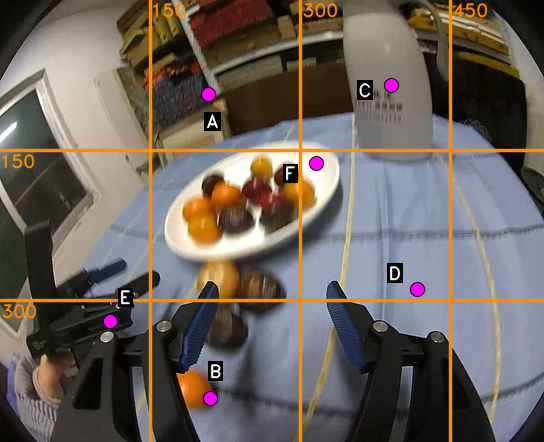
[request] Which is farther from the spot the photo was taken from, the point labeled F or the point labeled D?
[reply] the point labeled F
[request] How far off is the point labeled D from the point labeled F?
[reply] 21.9 cm
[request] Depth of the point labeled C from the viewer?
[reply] 19.2 cm
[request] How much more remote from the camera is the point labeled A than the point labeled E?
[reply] 96.6 cm
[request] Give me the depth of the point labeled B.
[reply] 11.8 cm
